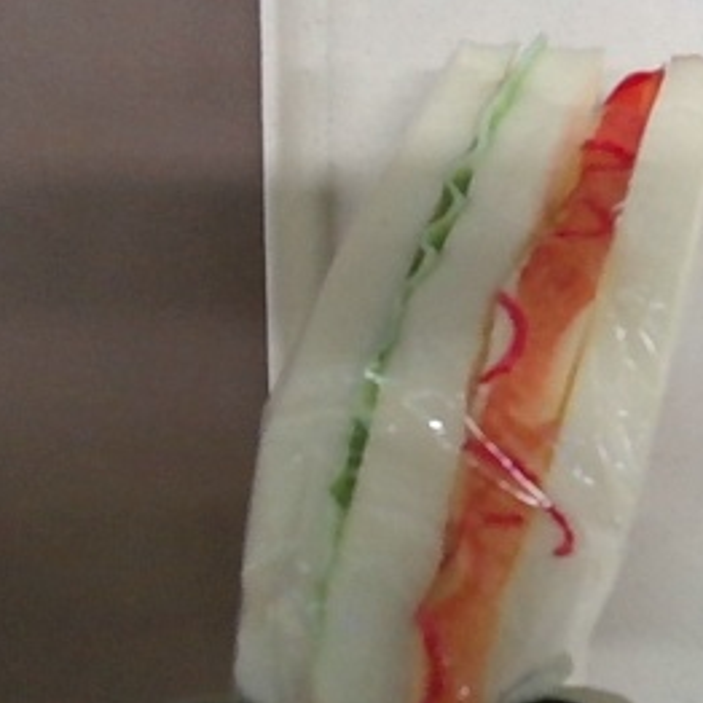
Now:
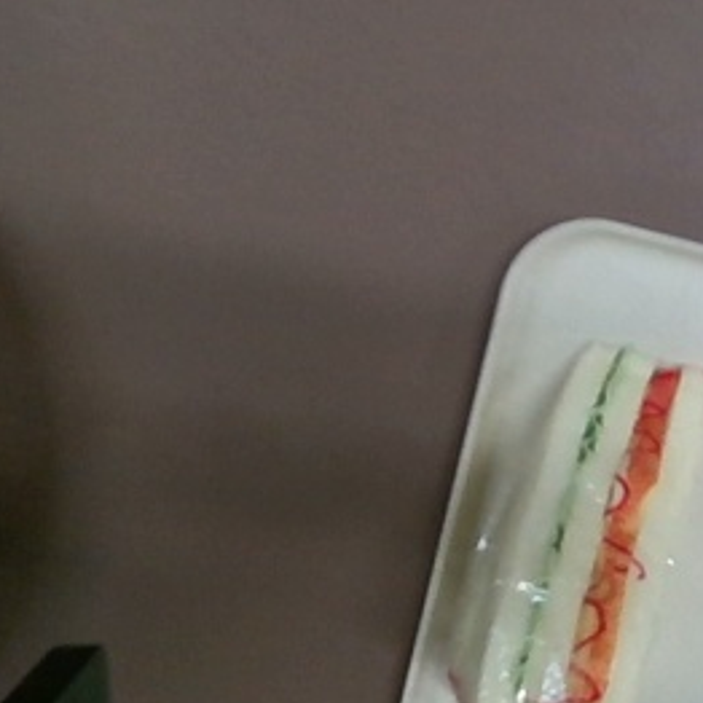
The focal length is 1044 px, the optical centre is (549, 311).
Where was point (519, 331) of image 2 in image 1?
[321, 36]
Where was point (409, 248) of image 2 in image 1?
out of view
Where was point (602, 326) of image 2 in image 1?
out of view
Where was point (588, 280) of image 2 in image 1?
out of view
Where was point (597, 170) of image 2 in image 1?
out of view
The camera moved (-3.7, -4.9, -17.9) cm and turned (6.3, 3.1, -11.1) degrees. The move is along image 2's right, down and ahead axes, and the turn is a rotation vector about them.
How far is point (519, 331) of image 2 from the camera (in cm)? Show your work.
In image 1: (321, 36)
Lens distortion: small
Corrected for the turn = (321, 36) rotated by (-6.3, -3.1, 11.1) degrees = (314, 109)
Disparity in y = 109 − 331 = -222 px
Pixels from centre = 109 − 311 = -202 px
Depth = (focal length × move down − pixels from centre × move ahead) ÷ disparity = (1044 × (-4.9) − (-202) × (-17.9)) ÷ (-222) = (-5115.6 − 3615.8) ÷ (-222) = -8731.4 ÷ (-222) = 39.3 cm
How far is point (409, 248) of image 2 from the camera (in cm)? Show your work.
In image 1: out of view, so can't triangulate
Estimated depth ≈ 39.6 cm
